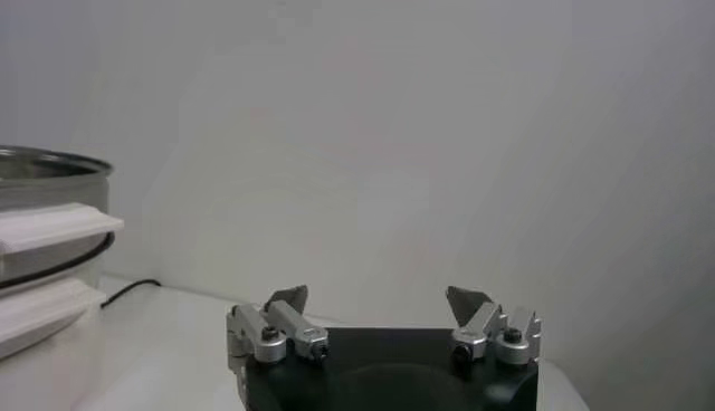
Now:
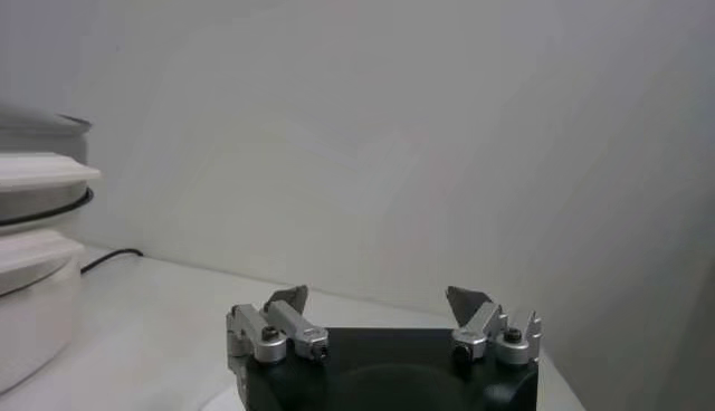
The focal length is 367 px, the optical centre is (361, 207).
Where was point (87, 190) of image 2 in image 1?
[109, 232]
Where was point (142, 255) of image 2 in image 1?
[160, 285]
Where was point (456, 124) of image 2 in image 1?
[472, 151]
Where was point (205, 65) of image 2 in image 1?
[220, 97]
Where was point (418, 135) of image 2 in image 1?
[434, 163]
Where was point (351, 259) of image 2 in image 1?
[368, 288]
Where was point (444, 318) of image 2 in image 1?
hidden
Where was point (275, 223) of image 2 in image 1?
[291, 253]
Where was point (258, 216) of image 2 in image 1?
[274, 245]
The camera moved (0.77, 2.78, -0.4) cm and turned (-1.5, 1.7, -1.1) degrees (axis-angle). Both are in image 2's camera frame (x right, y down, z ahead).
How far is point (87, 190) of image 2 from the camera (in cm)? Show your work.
Match in image 1: (109, 232)
Lens distortion: small
Corrected for the turn = (109, 232) rotated by (1.5, -1.7, 1.1) degrees = (93, 218)
Shift in y = 218 − 190 = 28 px
Pixels from centre = 218 − 207 = 11 px
Depth = (focal length × move down − pixels from centre × move ahead) / shift = (367 × 2.78 − 11 × (-0.4)) / 28 = (1020.26 − (-4.4)) / 28 = 1024.66 / 28 = 36.6 cm
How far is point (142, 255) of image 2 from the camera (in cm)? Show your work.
Match in image 1: (160, 285)
Lens distortion: small
Corrected for the turn = (160, 285) rotated by (1.5, -1.7, 1.1) degrees = (145, 272)
Shift in y = 272 − 255 = 17 px
Pixels from centre = 272 − 207 = 65 px
Depth = (focal length × move down − pixels from centre × move ahead) / shift = (367 × 2.78 − 65 × (-0.4)) / 17 = (1020.26 − (-26)) / 17 = 1046.26 / 17 = 61.5 cm
